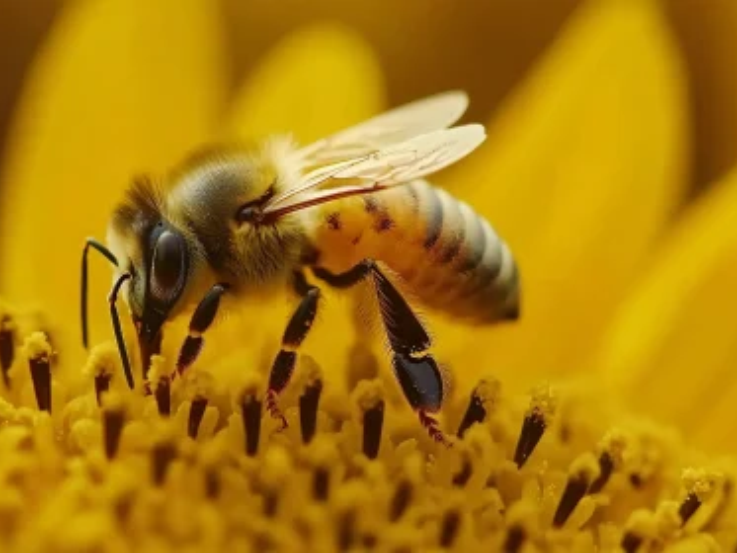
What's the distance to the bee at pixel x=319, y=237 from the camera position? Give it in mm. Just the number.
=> 75
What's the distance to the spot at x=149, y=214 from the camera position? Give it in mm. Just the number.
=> 73
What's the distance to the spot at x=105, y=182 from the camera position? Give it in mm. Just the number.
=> 97
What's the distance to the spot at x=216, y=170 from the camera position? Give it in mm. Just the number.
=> 74
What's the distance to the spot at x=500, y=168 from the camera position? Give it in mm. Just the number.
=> 98
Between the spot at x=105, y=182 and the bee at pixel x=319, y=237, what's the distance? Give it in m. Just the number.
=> 0.023
